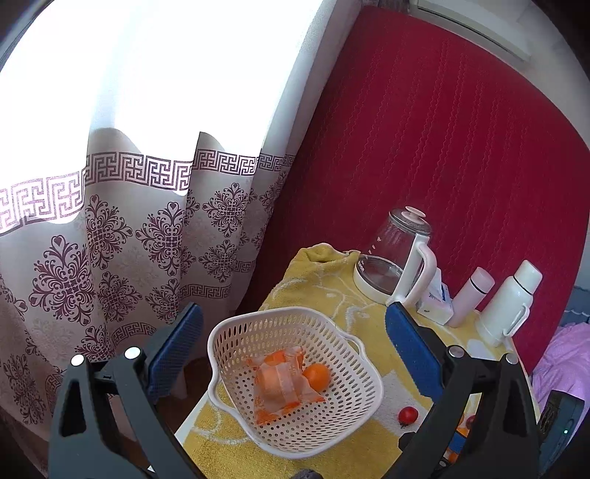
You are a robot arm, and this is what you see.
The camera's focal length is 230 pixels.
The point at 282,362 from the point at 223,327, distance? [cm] About 7.3 centimetres, straight-line.
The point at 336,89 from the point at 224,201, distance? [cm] About 73.0 centimetres, straight-line.
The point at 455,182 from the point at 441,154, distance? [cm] About 12.5 centimetres, straight-line.
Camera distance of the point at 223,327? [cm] 21.7 centimetres from the camera.
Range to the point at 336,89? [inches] Depth: 32.3 inches.
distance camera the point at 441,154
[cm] 72.7 centimetres, roughly.
